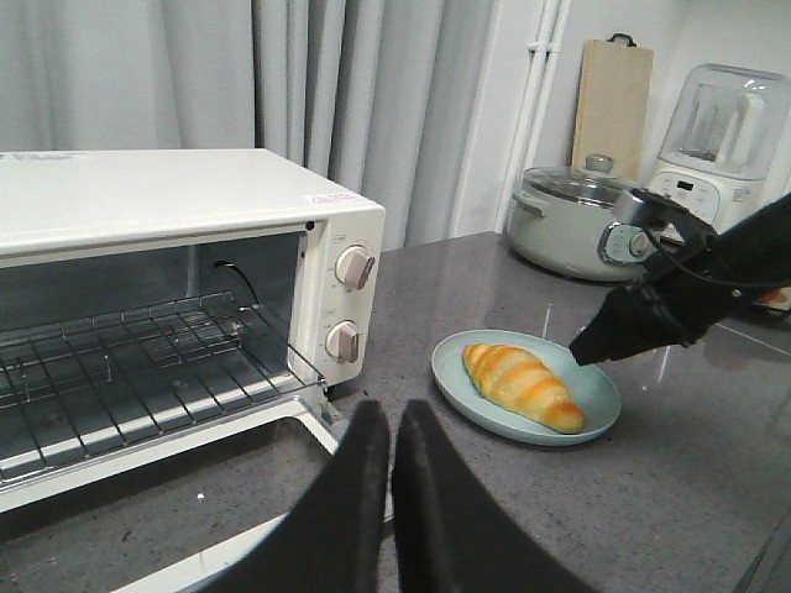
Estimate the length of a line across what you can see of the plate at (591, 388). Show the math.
Actual size ≈ 19.7 cm
Opposite edges: (432, 359), (617, 416)
Size in pixels = √((617 - 432)² + (416 - 359)²) = 194 px
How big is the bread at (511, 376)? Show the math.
Actual size ≈ 14.3 cm
Opposite edges: (462, 352), (582, 412)
Size in pixels = √((582 - 462)² + (412 - 352)²) = 134 px
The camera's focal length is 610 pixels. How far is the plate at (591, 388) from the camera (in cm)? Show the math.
Distance = focal length · actual size / size in pixels = 610 · 19.7 / 194 = 61.9 cm
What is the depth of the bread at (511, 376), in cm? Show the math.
Distance = focal length · actual size / size in pixels = 610 · 14.3 / 134 = 65.1 cm
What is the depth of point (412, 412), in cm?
10.7
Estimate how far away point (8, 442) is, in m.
0.421
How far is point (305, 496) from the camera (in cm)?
8.0
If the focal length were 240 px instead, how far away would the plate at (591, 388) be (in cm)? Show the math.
Distance = focal length · actual size / size in pixels = 240 · 19.7 / 194 = 24.4 cm
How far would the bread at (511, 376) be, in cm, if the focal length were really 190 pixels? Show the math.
Distance = focal length · actual size / size in pixels = 190 · 14.3 / 134 = 20.3 cm
